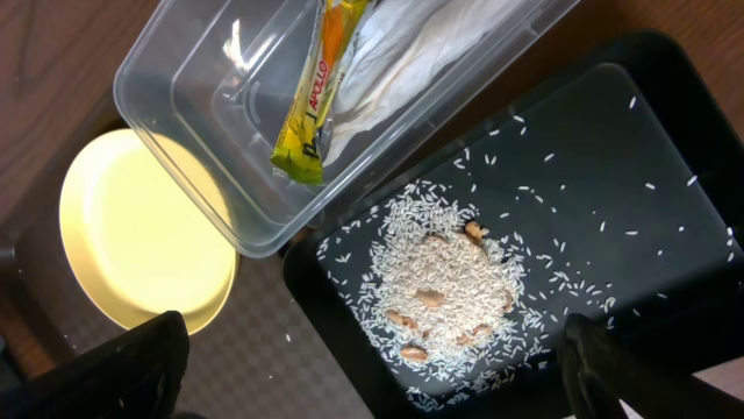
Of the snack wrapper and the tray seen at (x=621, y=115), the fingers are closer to the snack wrapper.
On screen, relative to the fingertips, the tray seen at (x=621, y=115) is higher.
